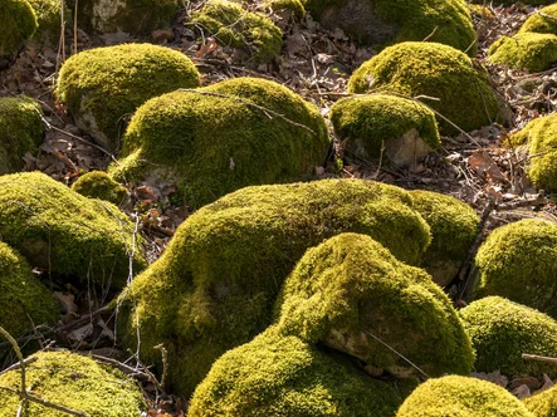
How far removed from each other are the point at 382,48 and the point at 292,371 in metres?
6.10

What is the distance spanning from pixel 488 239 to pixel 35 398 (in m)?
3.60

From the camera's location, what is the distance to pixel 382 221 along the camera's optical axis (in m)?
5.87

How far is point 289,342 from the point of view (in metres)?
5.02

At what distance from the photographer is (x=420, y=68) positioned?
880cm

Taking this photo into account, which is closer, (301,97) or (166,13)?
(301,97)

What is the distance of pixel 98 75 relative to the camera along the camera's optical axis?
804 centimetres

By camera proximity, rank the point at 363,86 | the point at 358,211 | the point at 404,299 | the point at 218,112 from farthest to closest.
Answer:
the point at 363,86 > the point at 218,112 > the point at 358,211 > the point at 404,299

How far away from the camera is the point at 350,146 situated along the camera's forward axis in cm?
806

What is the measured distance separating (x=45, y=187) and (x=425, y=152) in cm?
357

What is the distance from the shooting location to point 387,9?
1022cm

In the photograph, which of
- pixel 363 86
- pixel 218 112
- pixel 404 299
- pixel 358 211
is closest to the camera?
pixel 404 299

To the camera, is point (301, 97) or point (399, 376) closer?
point (399, 376)

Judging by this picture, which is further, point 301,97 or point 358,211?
point 301,97

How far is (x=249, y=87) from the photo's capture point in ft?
25.0

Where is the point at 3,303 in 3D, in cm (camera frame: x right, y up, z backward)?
(-181, -63, -567)

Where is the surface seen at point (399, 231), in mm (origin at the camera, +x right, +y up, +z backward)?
(830, -160, -5903)

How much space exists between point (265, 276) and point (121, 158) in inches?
99.7

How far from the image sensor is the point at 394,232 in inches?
231

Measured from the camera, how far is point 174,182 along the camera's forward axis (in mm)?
7229

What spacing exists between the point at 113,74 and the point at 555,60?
5189 mm

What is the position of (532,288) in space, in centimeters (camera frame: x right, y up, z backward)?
(184, -58, -619)

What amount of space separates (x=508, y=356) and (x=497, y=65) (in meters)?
5.47
